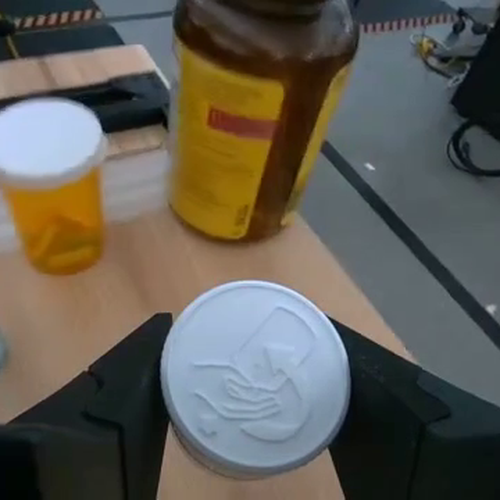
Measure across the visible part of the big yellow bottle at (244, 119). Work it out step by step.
Actual size ≈ 6.4 cm
Edge pixels: (172, 118), (327, 122)
Size in the image = √((327 - 172)² + (122 - 118)²) = 155 px
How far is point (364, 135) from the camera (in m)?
2.021
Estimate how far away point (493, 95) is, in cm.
198.2
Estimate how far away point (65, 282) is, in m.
0.208
